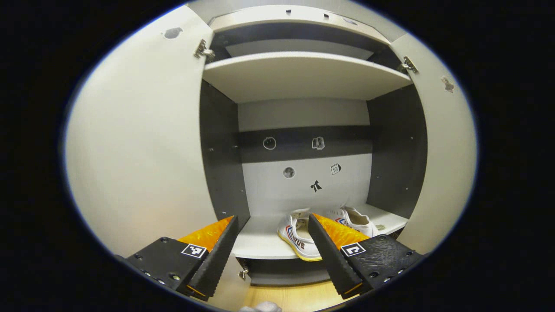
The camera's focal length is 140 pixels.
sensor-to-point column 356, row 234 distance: 8.8 cm
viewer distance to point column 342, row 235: 9.0 cm
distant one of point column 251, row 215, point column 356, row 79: point column 251, row 215
